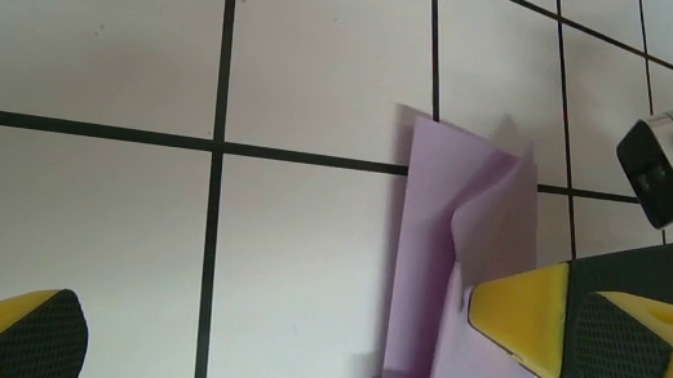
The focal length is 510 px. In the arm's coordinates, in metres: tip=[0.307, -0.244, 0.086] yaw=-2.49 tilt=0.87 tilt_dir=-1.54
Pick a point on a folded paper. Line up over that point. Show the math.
Folded paper: at (448, 296)
Going straight down, the gripper lands at: (185, 283)
Error right in the image ~ 0.110 m
Error up in the image ~ -0.009 m
Image right, in the arm's axes = (cos(yaw), sin(yaw)) = (cos(-2.49), sin(-2.49)) = (-0.795, -0.606)
Image up, in the arm's axes = (-sin(yaw), cos(yaw)) = (0.606, -0.795)
Move = error right * image right + error up * image up = 0.110 * (-0.795, -0.606) + (-0.009) * (0.606, -0.795) = (-0.093, -0.060) m
New position = tip + move = (0.307, -0.244) + (-0.093, -0.060) = (0.214, -0.304) m
Distance to move = sqrt((-0.093)**2 + (-0.060)**2) = 0.111 m
Lined up before the move (within 0.02 m)? 0.111 >= 0.02, so no
